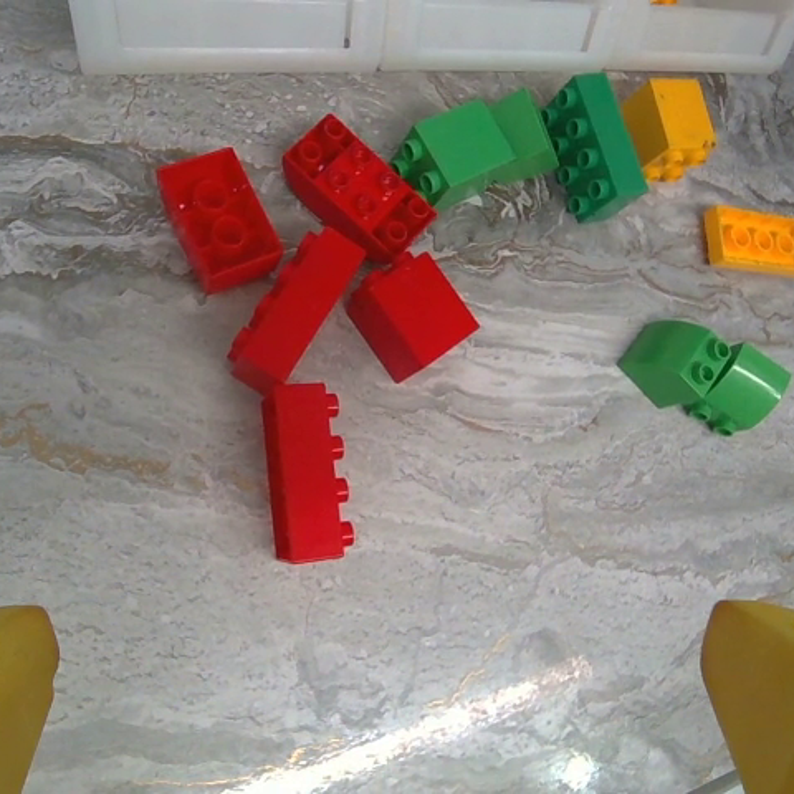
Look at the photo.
Which direction, left or right in the image, do you nudge the green brick at (599, 174) to move it nearer the orange lego at (746, 240)? Right
Counting items across the picture from one side, which side, left or right, should you count from for the orange lego at (746, 240) to be counted before the green brick at (599, 174)? Right
